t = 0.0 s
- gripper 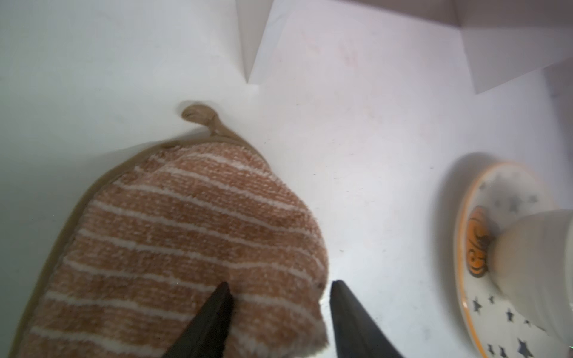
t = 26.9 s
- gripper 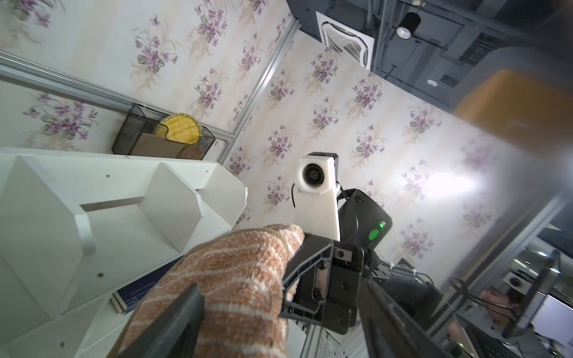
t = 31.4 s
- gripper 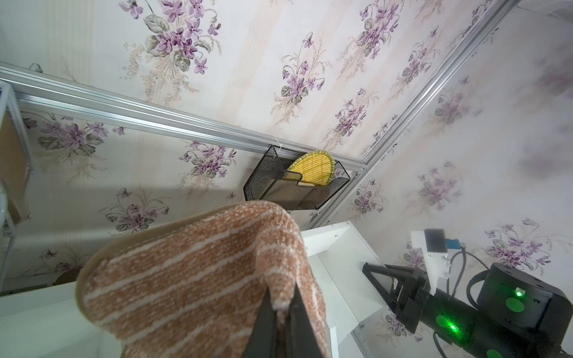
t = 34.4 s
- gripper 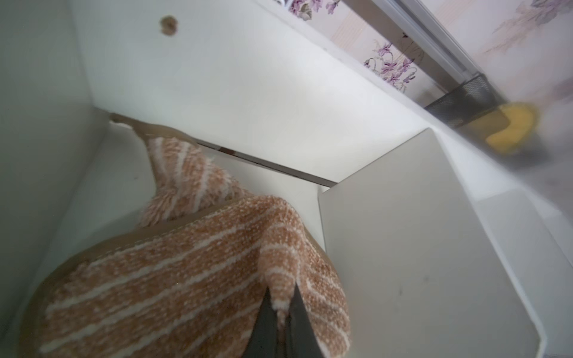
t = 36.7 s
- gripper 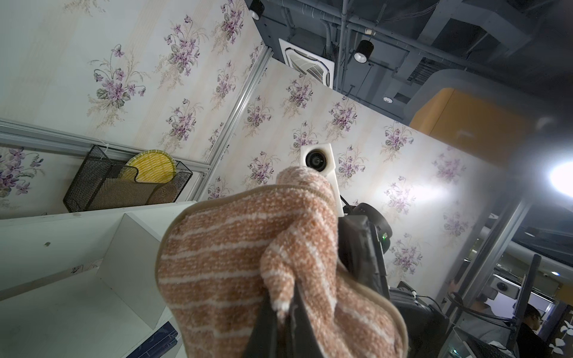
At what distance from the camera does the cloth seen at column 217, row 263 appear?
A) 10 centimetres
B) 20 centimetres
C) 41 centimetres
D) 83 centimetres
A) 10 centimetres

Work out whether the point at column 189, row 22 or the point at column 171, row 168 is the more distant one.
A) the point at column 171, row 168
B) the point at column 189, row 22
A) the point at column 171, row 168

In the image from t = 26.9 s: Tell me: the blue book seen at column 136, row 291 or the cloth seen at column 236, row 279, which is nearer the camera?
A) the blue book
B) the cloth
B) the cloth

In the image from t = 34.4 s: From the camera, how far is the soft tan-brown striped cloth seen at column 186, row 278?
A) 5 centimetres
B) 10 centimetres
B) 10 centimetres

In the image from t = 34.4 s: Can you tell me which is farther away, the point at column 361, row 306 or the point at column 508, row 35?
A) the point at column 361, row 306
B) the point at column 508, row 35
B) the point at column 508, row 35

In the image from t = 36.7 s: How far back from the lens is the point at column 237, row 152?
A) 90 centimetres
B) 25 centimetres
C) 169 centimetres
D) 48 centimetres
A) 90 centimetres

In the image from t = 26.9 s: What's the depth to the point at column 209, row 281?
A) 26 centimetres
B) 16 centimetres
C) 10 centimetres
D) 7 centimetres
C) 10 centimetres

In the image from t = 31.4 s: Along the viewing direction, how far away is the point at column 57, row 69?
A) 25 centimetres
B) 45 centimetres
A) 25 centimetres

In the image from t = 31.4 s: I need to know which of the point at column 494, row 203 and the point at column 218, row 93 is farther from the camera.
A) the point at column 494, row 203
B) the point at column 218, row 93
A) the point at column 494, row 203

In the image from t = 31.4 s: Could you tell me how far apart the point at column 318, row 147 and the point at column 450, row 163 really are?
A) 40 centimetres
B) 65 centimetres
A) 40 centimetres

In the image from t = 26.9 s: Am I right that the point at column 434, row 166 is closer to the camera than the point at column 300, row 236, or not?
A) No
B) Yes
A) No

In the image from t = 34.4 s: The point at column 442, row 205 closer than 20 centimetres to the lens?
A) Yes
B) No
A) Yes

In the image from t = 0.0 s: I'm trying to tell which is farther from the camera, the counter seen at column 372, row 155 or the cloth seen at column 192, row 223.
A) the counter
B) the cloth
A) the counter

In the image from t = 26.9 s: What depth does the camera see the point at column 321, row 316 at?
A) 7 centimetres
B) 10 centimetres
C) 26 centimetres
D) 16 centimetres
D) 16 centimetres

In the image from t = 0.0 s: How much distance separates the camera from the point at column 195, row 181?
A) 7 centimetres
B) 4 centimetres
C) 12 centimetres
C) 12 centimetres

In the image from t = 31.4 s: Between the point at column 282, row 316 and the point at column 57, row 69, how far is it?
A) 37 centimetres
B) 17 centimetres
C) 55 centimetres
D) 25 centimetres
A) 37 centimetres

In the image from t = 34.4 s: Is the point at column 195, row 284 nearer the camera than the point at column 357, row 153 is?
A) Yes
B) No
A) Yes

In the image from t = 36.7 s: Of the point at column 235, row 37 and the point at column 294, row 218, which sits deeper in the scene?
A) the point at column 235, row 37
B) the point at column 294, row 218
A) the point at column 235, row 37

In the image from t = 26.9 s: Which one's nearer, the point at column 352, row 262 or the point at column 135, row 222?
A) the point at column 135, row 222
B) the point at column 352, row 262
B) the point at column 352, row 262

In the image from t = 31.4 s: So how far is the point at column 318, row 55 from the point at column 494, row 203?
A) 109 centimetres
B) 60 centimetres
B) 60 centimetres

